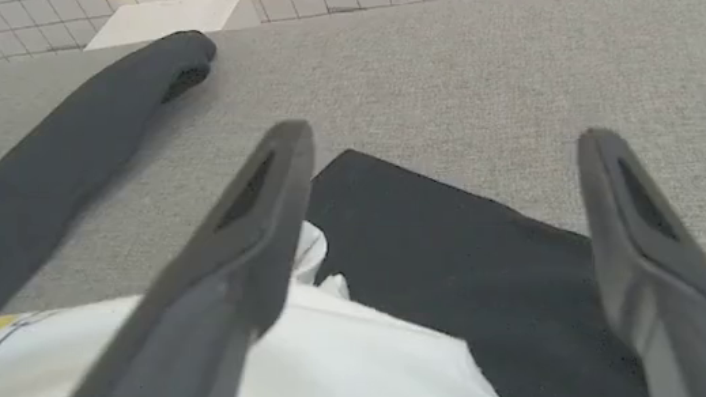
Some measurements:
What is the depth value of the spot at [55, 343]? 21.4 cm from the camera.
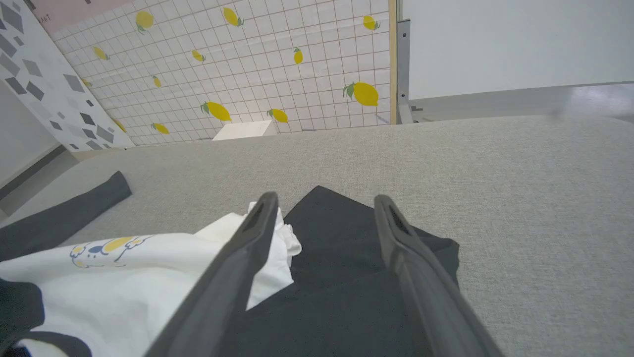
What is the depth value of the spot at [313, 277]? 20.3 cm from the camera.
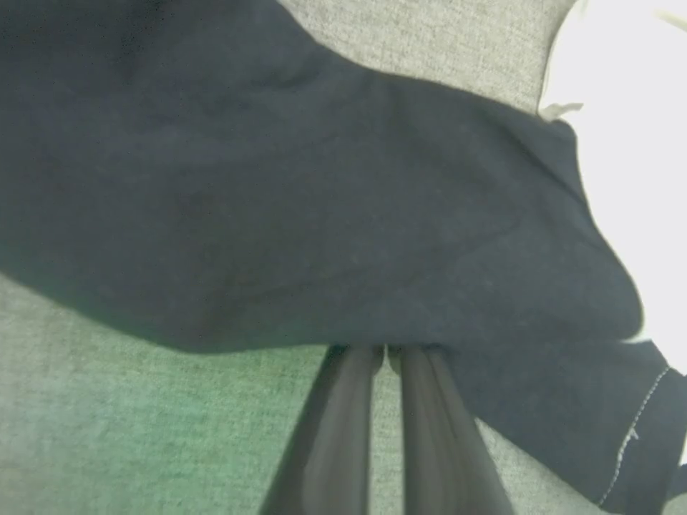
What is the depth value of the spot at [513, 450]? 12.6 cm from the camera.
